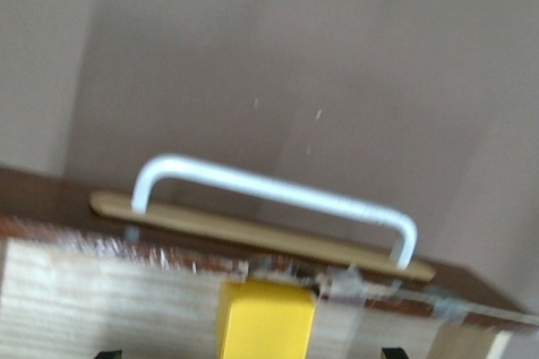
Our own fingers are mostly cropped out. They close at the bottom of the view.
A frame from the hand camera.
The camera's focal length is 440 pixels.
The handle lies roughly 4.1 inches from the fingertips.
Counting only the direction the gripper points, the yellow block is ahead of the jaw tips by 2.6 inches.
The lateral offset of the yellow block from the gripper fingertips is 0.1 inches right.
